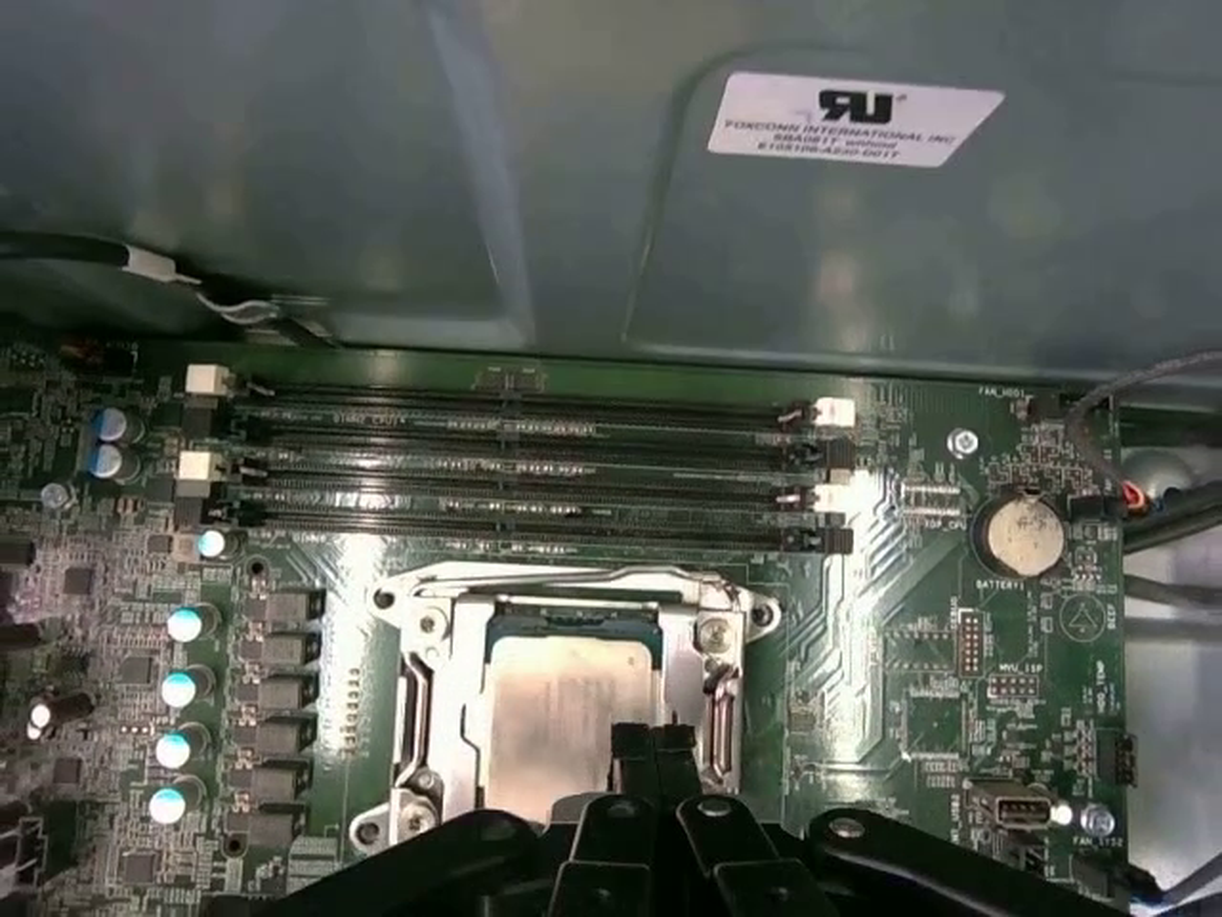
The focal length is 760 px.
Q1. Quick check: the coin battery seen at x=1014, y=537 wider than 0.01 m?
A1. yes

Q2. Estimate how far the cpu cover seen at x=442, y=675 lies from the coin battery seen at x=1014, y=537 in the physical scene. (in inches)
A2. roughly 5.7 in

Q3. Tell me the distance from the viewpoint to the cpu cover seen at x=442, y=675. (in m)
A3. The cpu cover seen at x=442, y=675 sits about 0.180 m away.

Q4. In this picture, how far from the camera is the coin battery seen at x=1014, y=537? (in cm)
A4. Depth: 18.9 cm.

